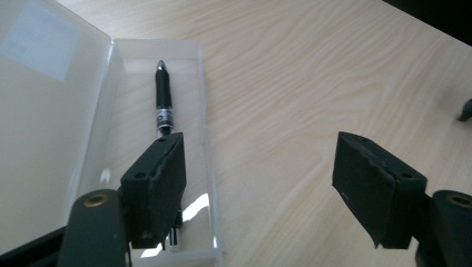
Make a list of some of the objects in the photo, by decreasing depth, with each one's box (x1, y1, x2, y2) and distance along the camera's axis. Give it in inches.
- black pen: [155, 60, 183, 246]; 6.8 in
- clear plastic box: [0, 0, 223, 266]; 6.1 in

